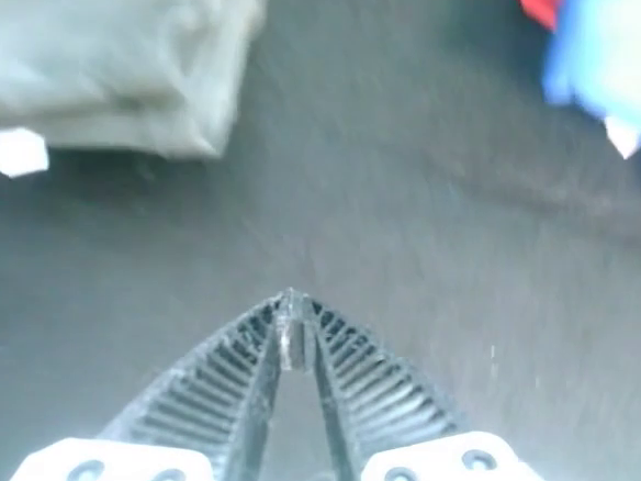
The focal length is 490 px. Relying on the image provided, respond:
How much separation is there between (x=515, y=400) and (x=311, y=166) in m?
0.132

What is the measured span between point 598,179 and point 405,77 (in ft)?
0.311

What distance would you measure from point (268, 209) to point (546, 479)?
0.165 meters

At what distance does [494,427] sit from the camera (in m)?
0.210

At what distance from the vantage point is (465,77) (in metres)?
0.208

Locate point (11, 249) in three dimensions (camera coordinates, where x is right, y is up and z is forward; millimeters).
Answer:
(-122, -4, 201)

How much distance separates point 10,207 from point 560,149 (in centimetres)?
22.8

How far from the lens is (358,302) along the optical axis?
0.679 feet

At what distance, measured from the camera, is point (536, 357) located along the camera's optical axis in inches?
8.29

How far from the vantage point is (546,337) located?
0.211 metres

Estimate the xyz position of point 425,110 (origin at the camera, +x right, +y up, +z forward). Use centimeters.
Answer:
(4.4, 5.5, 20.8)

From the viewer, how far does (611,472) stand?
0.212 metres

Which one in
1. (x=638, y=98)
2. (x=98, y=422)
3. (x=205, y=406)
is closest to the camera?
(x=205, y=406)

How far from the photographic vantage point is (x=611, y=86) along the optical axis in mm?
148

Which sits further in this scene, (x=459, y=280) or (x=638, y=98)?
(x=459, y=280)

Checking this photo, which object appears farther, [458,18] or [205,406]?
[458,18]

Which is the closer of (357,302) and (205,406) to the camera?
(205,406)

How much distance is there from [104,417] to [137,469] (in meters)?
0.147

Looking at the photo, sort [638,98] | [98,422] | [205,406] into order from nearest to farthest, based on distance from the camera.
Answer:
1. [205,406]
2. [638,98]
3. [98,422]

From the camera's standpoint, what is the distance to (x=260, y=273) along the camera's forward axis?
20.5cm

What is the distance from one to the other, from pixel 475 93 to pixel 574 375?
0.128m

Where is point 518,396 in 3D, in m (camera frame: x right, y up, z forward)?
(0.085, -0.067, 0.210)

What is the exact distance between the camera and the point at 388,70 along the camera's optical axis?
0.207m
